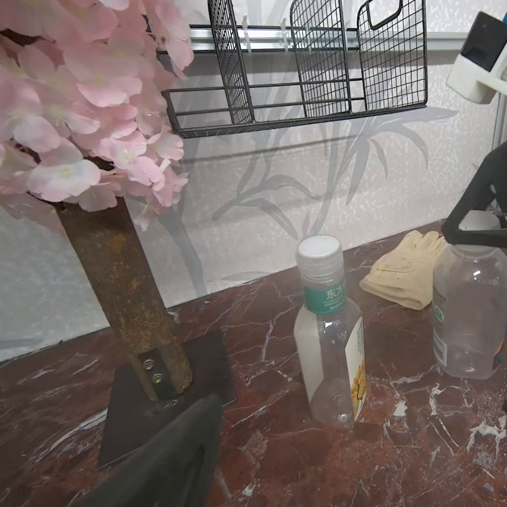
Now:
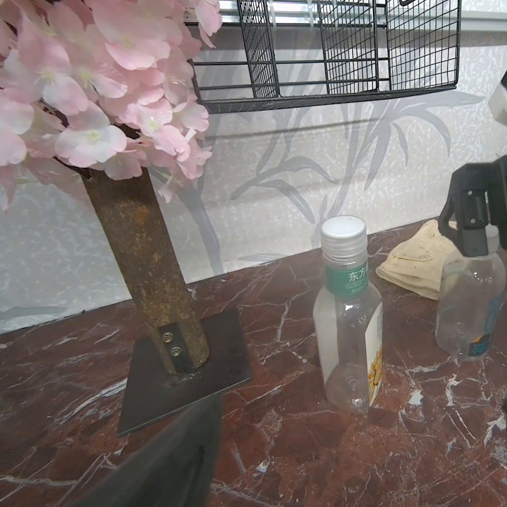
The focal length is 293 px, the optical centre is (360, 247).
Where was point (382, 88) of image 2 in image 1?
[357, 108]
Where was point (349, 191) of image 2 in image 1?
[331, 206]
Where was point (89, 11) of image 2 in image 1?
[60, 53]
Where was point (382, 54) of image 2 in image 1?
[356, 74]
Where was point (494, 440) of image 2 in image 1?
[476, 446]
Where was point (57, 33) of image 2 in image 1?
[28, 75]
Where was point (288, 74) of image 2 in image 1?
[265, 97]
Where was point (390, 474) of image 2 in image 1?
[376, 488]
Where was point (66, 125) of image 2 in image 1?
[38, 162]
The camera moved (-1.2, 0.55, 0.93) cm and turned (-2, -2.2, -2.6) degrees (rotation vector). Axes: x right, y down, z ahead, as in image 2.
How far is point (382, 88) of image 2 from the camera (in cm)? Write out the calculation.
In image 1: (357, 108)
Lens distortion: small, but non-square pixels can throw off triangulation
Depth ≈ 55.9 cm
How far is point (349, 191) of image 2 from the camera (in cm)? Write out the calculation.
In image 1: (331, 206)
Lens distortion: small
Corrected for the turn = (331, 206) rotated by (2, 2.2, 2.6) degrees = (344, 195)
Disparity in x = 344 - 349 = -5 px, too small to triangulate
Depth ≈ 65.3 cm
